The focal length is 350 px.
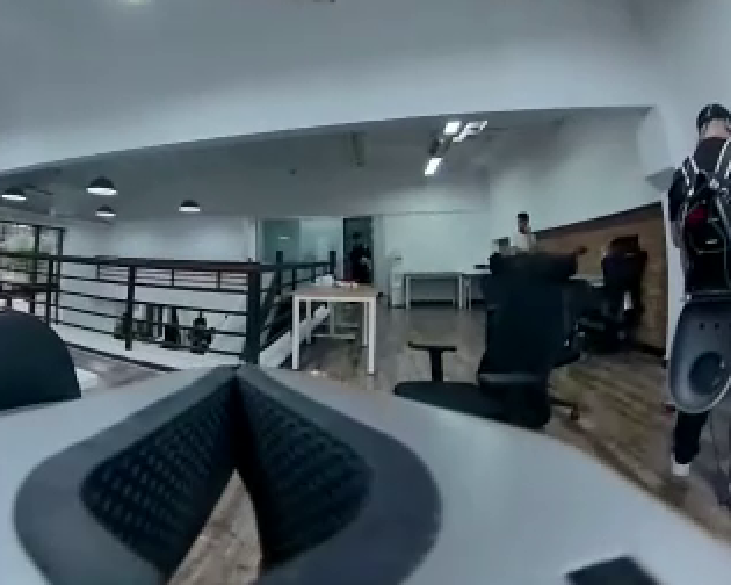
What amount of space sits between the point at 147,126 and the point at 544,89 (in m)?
3.683

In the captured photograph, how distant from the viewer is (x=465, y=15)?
2.546m

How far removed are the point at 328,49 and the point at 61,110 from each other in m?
3.370

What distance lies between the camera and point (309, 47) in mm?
2594

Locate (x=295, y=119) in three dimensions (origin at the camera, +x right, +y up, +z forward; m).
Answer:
(-0.523, 1.448, 2.689)

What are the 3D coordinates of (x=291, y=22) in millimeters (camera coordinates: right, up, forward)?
(-514, 2439, 2547)

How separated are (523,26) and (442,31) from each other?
0.731m

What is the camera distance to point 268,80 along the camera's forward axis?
2.646 metres

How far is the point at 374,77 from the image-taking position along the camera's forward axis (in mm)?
2633

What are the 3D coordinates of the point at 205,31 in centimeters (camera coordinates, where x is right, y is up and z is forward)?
(-142.7, 255.8, 254.4)

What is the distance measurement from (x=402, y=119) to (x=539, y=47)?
1.385 metres

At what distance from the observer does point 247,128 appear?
8.871ft

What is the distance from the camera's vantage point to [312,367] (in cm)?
351.0

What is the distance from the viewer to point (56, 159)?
279.1 cm

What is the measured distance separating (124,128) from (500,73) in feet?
12.009

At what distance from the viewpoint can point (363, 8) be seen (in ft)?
8.320

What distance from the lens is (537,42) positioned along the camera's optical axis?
2570 mm
